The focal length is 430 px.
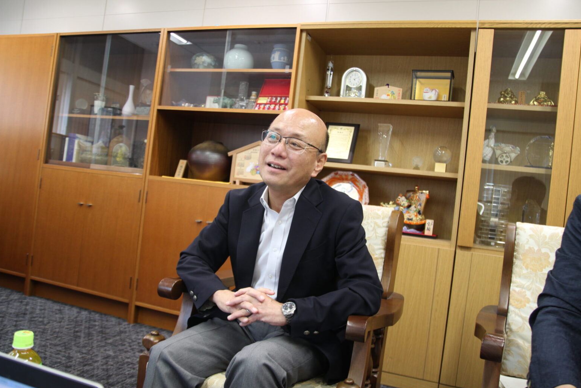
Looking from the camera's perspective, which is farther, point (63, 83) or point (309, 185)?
point (63, 83)

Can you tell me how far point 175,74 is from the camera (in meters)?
3.06

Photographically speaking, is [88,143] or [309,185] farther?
[88,143]

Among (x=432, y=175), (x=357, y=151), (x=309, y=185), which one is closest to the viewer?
(x=309, y=185)

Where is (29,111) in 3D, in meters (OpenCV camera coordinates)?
(-2.04, -0.65, 3.40)

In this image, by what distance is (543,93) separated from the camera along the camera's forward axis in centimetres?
230

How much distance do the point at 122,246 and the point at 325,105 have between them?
1.71m

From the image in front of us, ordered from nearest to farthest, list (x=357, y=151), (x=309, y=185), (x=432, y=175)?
(x=309, y=185)
(x=432, y=175)
(x=357, y=151)

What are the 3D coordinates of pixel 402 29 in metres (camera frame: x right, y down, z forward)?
(0.65, -0.95, 2.51)

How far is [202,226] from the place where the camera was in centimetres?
282

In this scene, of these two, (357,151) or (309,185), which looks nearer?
(309,185)

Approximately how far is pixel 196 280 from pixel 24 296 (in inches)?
104

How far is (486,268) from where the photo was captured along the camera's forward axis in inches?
90.1

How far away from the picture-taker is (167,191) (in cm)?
292

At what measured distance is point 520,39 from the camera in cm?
232

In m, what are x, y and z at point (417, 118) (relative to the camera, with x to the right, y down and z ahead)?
(0.85, -0.50, 2.88)

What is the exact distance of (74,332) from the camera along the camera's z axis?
2646 mm

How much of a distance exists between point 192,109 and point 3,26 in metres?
2.71

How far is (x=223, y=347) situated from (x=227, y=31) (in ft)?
7.35

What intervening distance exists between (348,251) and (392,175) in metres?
1.59

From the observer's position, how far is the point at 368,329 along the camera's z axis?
123 cm

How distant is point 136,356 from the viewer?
241 cm

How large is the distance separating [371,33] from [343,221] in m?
1.61
